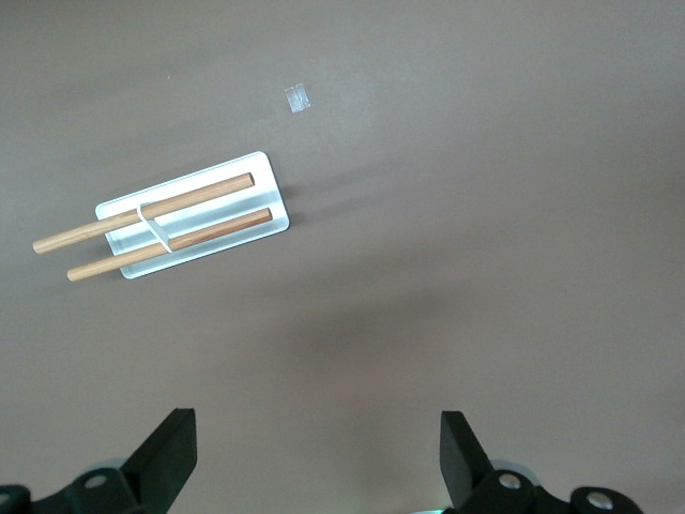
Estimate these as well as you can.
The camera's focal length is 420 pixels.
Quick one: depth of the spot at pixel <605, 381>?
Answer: About 59.9 cm
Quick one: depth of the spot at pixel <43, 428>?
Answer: About 61.7 cm
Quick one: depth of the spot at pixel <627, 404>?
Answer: About 60.6 cm
